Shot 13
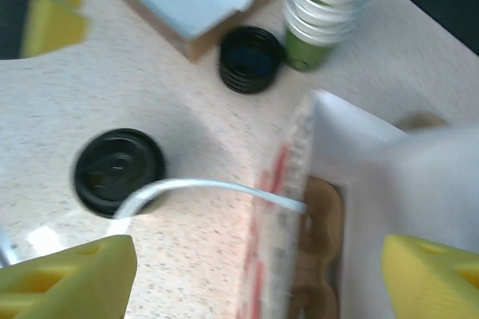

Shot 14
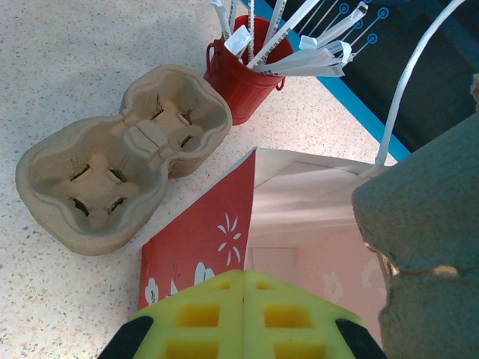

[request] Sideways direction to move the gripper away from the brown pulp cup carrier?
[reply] Right.
